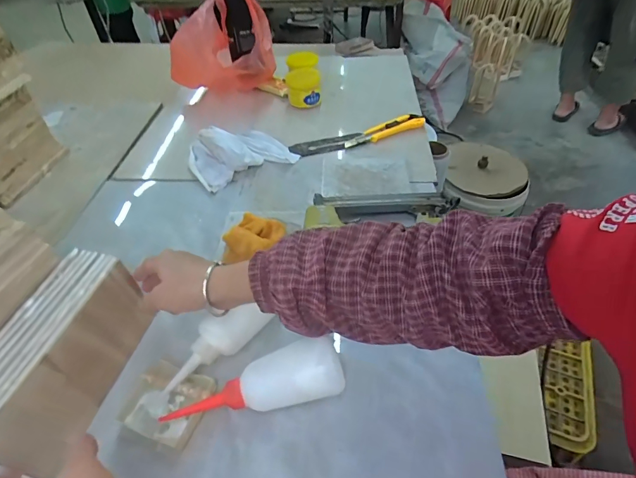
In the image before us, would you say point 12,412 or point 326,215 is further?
point 326,215

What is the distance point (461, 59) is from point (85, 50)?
1.695 m

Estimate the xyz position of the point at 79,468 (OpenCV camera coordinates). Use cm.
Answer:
(-16.3, 15.7, 25.9)

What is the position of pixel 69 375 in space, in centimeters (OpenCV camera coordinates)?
(-24.1, 13.2, 36.8)

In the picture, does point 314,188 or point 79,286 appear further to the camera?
point 314,188

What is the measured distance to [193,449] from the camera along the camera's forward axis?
371mm

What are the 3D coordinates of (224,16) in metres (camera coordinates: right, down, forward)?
(-0.203, -0.489, 0.819)

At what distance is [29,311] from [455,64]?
2020mm

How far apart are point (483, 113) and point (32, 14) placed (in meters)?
2.302

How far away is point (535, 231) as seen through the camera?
24.7cm

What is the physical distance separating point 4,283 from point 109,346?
4.48 inches

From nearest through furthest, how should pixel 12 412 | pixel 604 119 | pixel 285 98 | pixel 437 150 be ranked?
1. pixel 12 412
2. pixel 285 98
3. pixel 437 150
4. pixel 604 119

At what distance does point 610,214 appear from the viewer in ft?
0.705

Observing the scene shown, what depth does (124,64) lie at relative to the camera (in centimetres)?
151.1

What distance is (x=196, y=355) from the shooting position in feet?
1.309

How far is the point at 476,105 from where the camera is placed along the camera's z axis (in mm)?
2315

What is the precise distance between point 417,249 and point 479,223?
0.054 m

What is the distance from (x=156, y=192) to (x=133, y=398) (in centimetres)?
37.6

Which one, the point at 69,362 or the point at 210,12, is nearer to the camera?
the point at 69,362

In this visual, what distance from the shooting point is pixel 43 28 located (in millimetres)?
1453

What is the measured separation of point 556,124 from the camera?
2071 millimetres

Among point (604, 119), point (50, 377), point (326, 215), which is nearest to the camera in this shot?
point (50, 377)

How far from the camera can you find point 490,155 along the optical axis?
4.435ft
